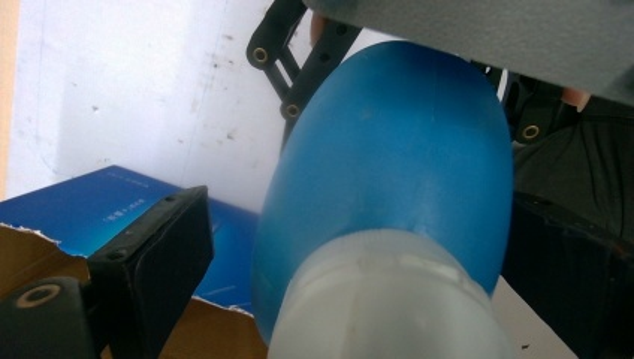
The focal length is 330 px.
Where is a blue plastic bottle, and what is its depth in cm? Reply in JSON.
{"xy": [395, 160], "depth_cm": 7.4}
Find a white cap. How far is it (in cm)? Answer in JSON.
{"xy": [383, 299], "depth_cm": 5.2}
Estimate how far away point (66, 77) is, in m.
0.354
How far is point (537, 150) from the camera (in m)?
0.479
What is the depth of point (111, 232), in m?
0.263
